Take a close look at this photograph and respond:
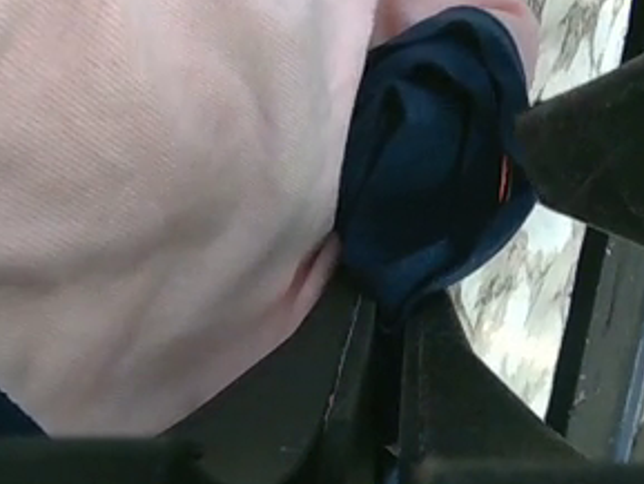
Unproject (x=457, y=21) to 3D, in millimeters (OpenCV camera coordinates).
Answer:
(20, -33, 128)

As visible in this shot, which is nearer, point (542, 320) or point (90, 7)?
point (90, 7)

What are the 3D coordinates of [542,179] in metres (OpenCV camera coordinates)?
(0.028, -0.008, 0.109)

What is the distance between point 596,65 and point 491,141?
0.363 ft

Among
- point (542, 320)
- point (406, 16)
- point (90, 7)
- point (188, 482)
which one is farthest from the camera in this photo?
point (542, 320)

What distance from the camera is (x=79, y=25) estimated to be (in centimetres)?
9.0

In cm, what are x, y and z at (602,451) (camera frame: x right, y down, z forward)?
(10.5, 7.9, 32.2)

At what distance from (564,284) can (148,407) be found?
0.152 metres

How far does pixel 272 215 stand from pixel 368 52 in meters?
0.031

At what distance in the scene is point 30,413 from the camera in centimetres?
11.2

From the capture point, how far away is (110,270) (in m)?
0.110

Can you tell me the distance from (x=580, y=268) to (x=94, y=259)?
18.2 centimetres

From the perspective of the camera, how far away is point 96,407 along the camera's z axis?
0.120 meters

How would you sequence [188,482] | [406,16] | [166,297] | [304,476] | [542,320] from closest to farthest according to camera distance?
[188,482] → [304,476] → [166,297] → [406,16] → [542,320]

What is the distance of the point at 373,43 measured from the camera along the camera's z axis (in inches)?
5.39

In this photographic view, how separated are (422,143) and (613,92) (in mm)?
35

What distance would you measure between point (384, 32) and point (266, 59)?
0.031m

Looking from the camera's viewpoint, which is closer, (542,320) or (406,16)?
(406,16)

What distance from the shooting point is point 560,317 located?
0.252 meters

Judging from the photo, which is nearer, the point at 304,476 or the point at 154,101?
the point at 304,476

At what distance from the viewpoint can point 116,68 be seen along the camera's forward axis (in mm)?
95

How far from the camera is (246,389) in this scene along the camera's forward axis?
95 mm

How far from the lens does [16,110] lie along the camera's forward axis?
0.089 metres
